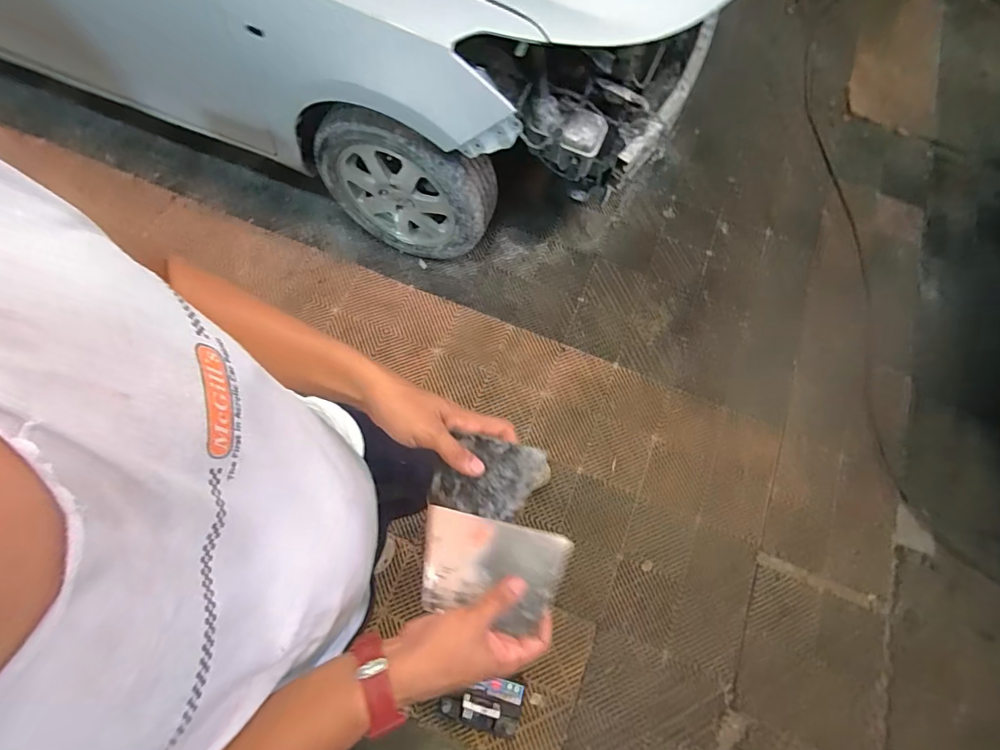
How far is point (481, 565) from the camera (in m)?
0.458
